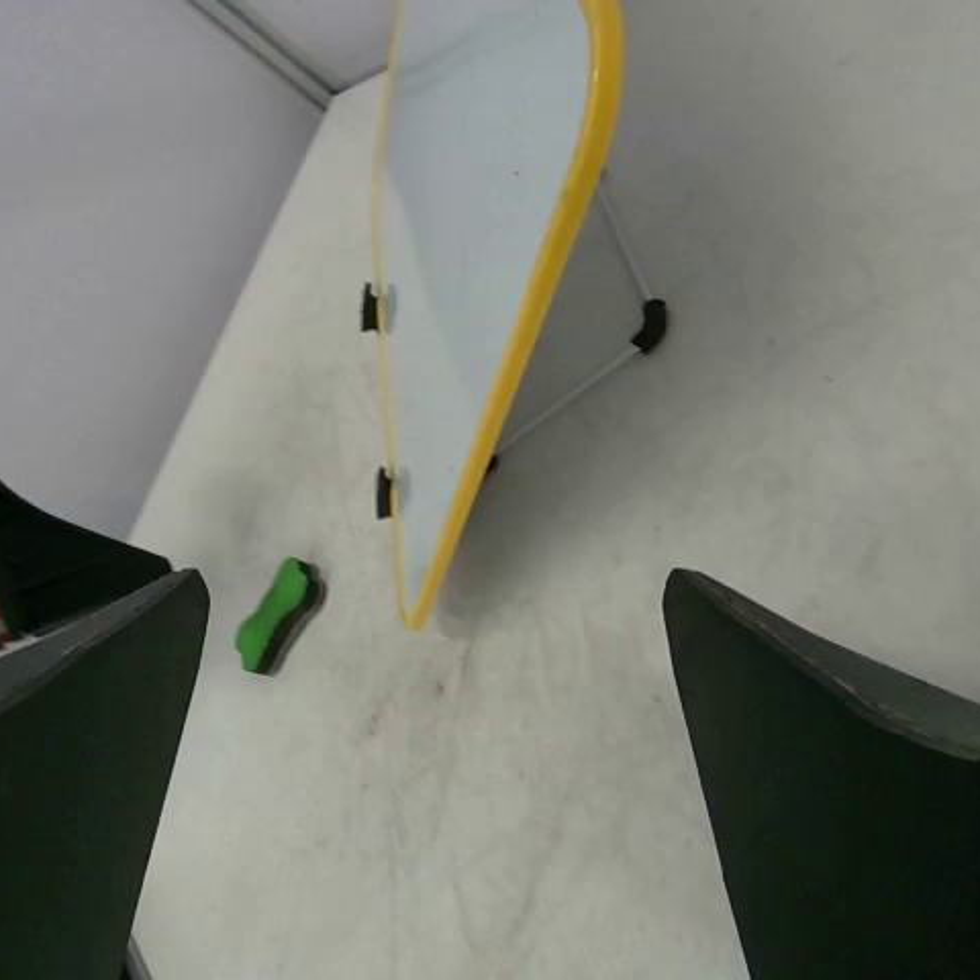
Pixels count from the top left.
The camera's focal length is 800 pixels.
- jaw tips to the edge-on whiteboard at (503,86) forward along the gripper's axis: 16.2 cm
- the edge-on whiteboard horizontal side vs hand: Right
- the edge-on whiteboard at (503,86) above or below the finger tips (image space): Above
